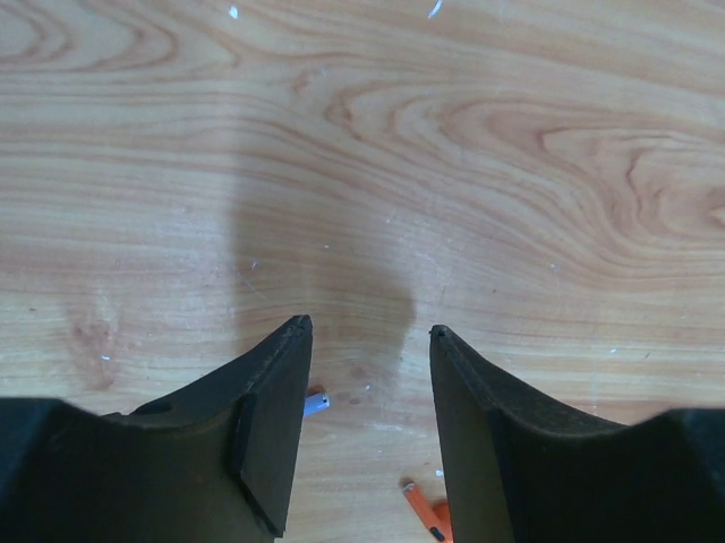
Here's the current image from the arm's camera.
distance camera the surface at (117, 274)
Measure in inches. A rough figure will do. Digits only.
6

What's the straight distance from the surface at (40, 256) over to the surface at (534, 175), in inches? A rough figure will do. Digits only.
7

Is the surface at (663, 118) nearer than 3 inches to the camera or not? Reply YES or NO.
NO

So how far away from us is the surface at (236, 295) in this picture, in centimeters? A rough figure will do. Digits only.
15

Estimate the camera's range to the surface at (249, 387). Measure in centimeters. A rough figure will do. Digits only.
9

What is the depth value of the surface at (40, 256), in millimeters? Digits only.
139

